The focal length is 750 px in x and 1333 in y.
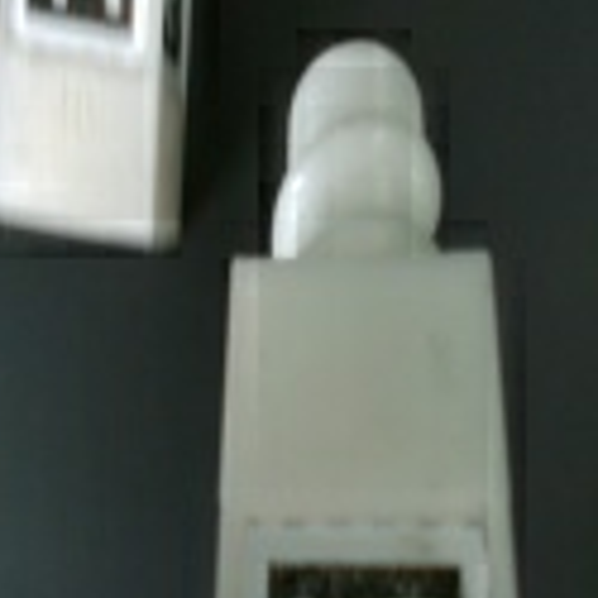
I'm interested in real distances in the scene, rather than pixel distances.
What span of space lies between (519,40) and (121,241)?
92 mm

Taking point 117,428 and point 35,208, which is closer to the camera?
point 35,208

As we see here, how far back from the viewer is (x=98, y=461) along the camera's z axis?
0.564 feet

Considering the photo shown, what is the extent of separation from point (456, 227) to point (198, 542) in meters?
0.071

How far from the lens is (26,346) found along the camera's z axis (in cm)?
17.1

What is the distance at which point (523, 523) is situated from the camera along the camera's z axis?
0.562 ft

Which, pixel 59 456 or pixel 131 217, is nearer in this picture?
pixel 131 217

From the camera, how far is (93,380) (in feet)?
0.562

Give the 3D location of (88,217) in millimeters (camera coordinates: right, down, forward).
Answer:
(-39, -8, 139)

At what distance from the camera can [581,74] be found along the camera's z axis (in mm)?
168

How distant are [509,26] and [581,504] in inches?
2.47

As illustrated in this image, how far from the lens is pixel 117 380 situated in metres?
0.171

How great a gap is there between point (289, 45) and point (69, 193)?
0.175 feet

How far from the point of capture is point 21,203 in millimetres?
140

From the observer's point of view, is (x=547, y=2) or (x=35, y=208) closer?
(x=35, y=208)

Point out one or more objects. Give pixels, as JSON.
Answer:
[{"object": "leg", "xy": [356, 509]}]

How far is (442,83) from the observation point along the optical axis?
0.169m

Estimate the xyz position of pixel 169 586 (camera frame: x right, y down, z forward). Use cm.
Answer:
(-3.0, 3.7, 17.2)
